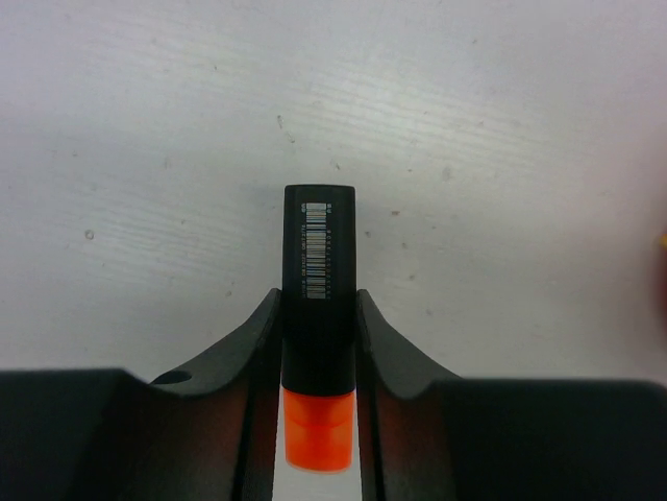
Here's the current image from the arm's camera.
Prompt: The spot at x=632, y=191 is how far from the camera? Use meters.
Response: approximately 0.195 m

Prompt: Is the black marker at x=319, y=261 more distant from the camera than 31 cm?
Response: no

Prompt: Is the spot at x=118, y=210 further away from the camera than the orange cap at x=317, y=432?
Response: yes

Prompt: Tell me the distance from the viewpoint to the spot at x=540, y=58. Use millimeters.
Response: approximately 178 mm

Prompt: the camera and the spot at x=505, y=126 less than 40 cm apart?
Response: yes

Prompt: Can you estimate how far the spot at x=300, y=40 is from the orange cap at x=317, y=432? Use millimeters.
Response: approximately 153 mm

